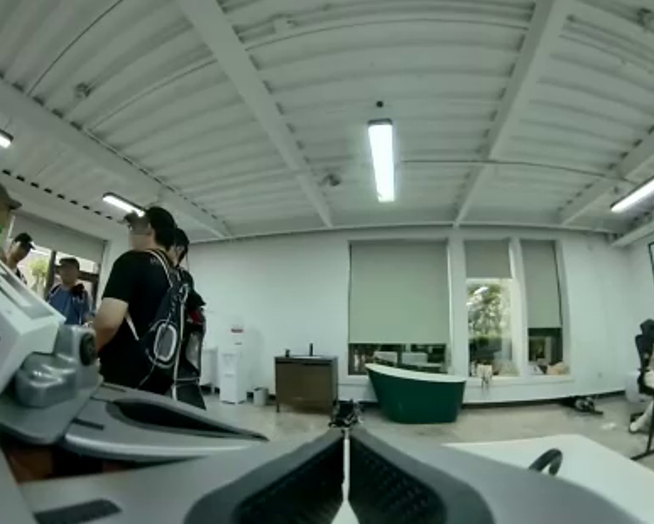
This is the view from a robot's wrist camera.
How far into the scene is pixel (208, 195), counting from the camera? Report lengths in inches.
That's 131.8 inches.
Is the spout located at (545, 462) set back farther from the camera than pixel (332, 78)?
no
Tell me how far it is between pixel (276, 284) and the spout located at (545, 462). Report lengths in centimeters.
Close to 393.4 centimeters.
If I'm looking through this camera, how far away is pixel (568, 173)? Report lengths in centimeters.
I'd estimate 221.3 centimeters.
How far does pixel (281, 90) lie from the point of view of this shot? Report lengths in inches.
That's 72.3 inches.
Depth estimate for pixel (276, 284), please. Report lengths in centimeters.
Somewhere near 402.3 centimeters.
